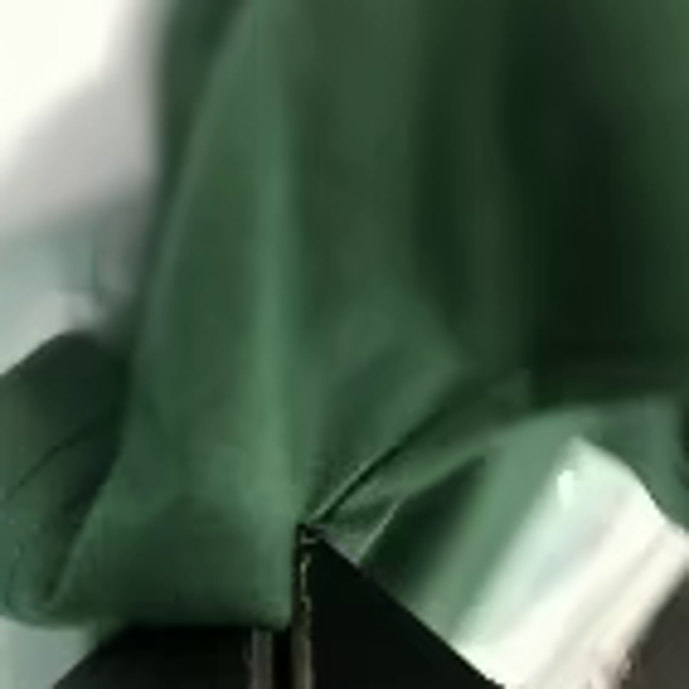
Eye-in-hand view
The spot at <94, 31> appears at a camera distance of 6.5 inches.
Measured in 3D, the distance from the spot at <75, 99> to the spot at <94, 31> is 0.4 inches.
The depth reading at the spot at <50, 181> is 6.6 inches.
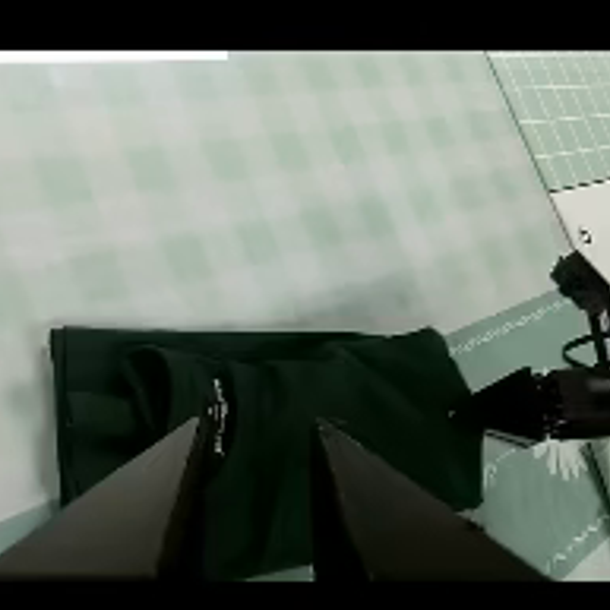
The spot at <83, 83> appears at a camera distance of 23.4 inches.
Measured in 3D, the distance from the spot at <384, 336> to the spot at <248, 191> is 6.8 inches.
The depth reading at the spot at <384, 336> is 26.4 inches.
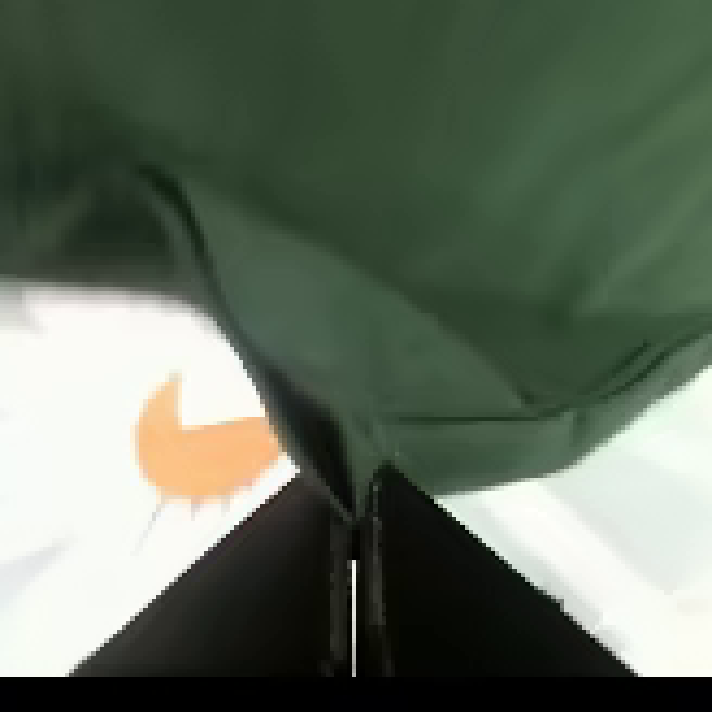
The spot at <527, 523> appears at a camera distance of 11.7 inches.
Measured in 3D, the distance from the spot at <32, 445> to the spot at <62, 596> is 1.6 inches.
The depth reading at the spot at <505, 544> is 11.7 inches.
